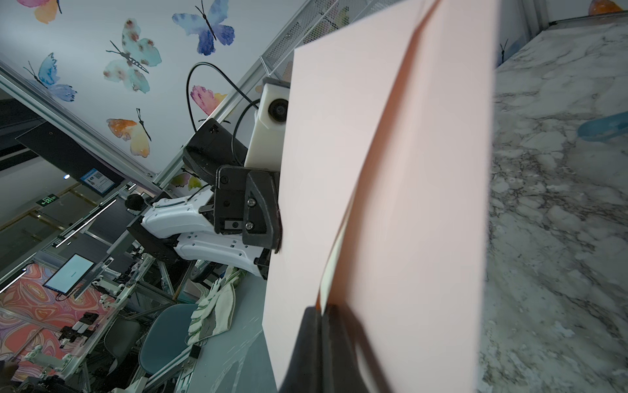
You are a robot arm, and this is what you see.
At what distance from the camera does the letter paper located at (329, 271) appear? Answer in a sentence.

The estimated depth of the letter paper located at (329, 271) from the camera is 91 millimeters.

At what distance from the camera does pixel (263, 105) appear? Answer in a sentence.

The estimated depth of pixel (263, 105) from the camera is 170 millimeters.

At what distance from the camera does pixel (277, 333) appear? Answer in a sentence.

The estimated depth of pixel (277, 333) from the camera is 155 millimeters.

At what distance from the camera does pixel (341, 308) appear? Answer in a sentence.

The estimated depth of pixel (341, 308) from the camera is 86 millimeters.

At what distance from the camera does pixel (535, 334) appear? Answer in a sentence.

The estimated depth of pixel (535, 334) from the camera is 236 millimeters.

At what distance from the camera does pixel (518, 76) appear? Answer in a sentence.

The estimated depth of pixel (518, 76) from the camera is 486 millimeters.

